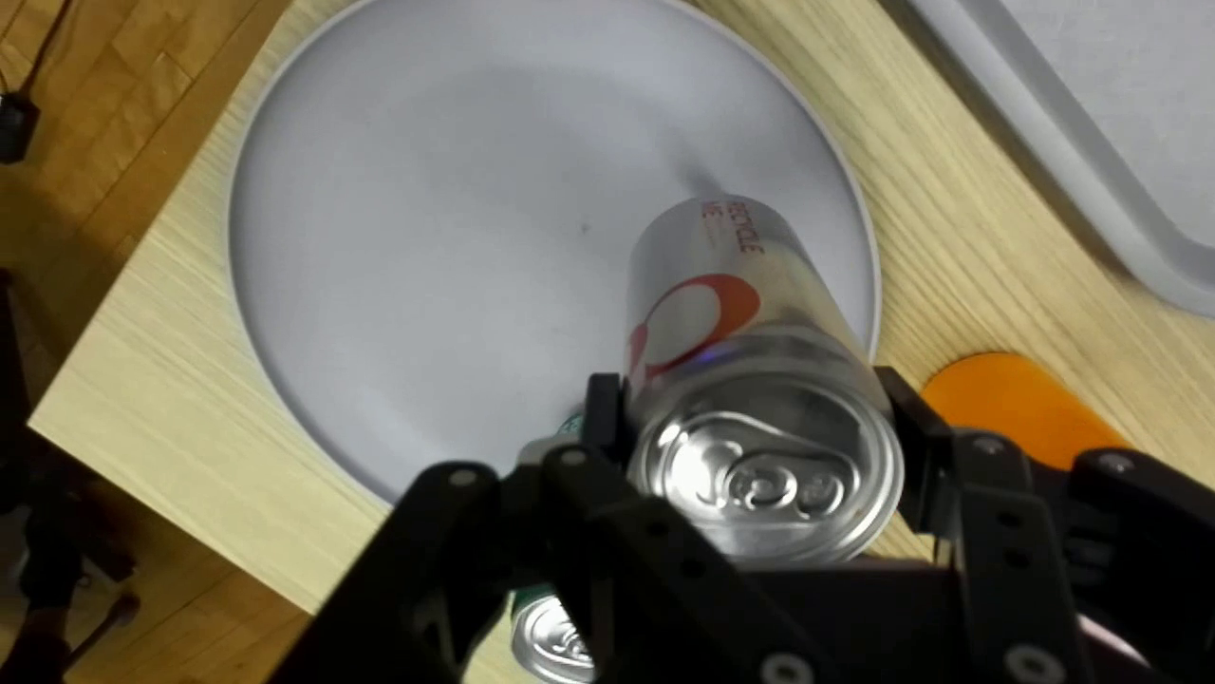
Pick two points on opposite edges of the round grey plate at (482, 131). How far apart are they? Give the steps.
Actual size ≈ 24.4 cm
Edges: (238, 302), (810, 111)
Size in pixels = √((810 − 238)² + (302 − 111)²) = 603 px
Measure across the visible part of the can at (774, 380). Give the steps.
Actual size ≈ 5.1 cm
Edges: (629, 383), (877, 379)
Size in pixels = √((877 − 629)² + (383 − 379)²) = 248 px
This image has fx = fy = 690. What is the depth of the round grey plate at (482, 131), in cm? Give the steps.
Depth = focal length × actual size ÷ size in pixels = 690 × 24.4 ÷ 603 = 27.9 cm
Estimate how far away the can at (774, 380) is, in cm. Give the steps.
Depth = focal length × actual size ÷ size in pixels = 690 × 5.1 ÷ 248 = 14.2 cm
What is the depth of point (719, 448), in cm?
13.7
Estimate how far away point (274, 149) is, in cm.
26.4
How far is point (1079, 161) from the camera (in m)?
0.225
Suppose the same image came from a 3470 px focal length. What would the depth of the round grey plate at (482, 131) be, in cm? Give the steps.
Depth = focal length × actual size ÷ size in pixels = 3470 × 24.4 ÷ 603 = 140.4 cm
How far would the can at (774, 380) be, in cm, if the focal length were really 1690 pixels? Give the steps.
Depth = focal length × actual size ÷ size in pixels = 1690 × 5.1 ÷ 248 = 34.8 cm
